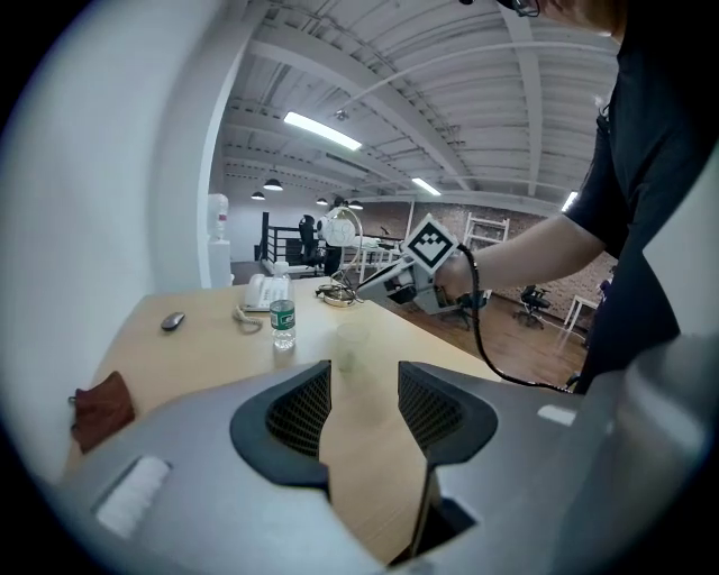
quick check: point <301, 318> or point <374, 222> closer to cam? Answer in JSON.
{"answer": "point <301, 318>"}
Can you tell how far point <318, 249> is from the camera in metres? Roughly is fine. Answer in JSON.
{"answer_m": 2.8}
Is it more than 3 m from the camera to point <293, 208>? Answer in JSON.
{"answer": true}
